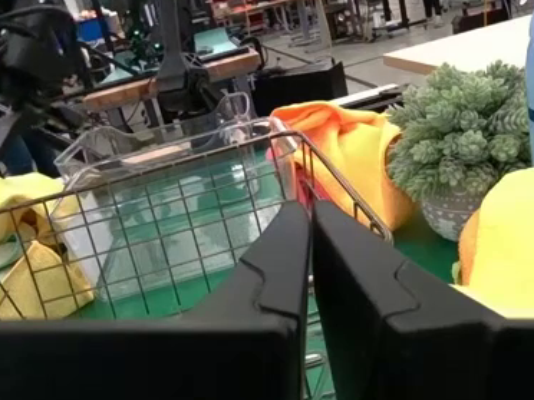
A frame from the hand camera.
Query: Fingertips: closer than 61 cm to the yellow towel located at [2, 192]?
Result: yep
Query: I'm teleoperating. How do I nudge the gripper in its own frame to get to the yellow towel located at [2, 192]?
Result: left by 24.5 cm / down by 12.6 cm / forward by 28.1 cm
